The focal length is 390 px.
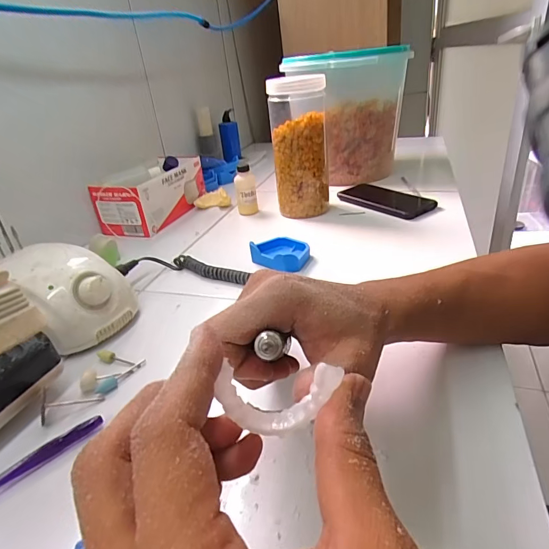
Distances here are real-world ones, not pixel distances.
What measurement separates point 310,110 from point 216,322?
477mm

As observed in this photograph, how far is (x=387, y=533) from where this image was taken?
11.5 centimetres

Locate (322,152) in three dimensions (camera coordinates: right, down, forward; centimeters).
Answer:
(7.5, -19.1, 60.6)

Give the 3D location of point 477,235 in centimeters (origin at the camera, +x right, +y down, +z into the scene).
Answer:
(80.0, -15.4, 152.0)

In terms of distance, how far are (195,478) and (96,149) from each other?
0.85 metres

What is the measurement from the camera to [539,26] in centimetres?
109.6

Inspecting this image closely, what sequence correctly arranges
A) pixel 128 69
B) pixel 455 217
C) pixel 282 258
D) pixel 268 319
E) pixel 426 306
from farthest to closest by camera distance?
pixel 128 69
pixel 455 217
pixel 282 258
pixel 426 306
pixel 268 319

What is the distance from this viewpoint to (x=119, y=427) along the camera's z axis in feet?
0.43

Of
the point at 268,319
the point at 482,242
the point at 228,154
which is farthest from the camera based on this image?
the point at 482,242

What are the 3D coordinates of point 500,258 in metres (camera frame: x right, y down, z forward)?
(0.205, -0.015, 0.351)

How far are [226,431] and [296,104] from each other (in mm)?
523

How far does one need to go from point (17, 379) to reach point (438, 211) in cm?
59.1

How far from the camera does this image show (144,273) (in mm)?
523

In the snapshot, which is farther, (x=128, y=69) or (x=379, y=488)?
(x=128, y=69)

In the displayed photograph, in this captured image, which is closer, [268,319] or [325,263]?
[268,319]

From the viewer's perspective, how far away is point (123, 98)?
75.8 centimetres

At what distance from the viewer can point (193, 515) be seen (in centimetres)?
10.0

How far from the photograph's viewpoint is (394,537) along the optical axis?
11.4cm

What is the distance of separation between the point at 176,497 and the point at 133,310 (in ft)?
1.14

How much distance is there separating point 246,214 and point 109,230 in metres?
0.24

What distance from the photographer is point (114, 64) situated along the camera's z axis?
0.70m

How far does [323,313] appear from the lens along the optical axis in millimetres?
222

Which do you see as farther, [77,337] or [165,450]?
[77,337]
